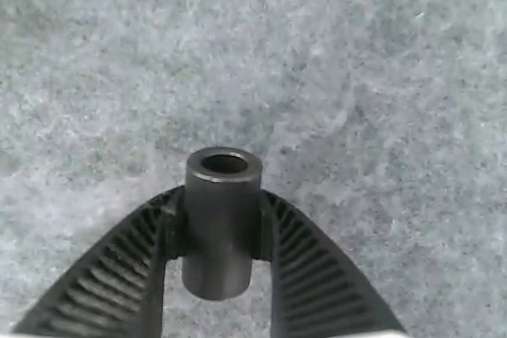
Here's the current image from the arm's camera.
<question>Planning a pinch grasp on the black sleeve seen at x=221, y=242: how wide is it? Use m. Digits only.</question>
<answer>0.018</answer>
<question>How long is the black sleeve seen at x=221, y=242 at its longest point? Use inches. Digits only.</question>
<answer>1.6</answer>
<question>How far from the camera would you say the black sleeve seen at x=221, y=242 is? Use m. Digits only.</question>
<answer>0.115</answer>
